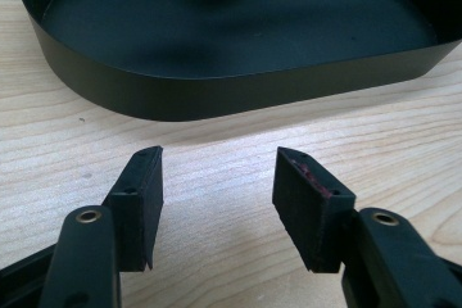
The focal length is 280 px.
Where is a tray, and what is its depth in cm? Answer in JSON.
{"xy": [229, 84], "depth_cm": 12.4}
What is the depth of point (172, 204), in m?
0.118
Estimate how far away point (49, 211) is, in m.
0.110
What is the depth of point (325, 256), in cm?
7.4
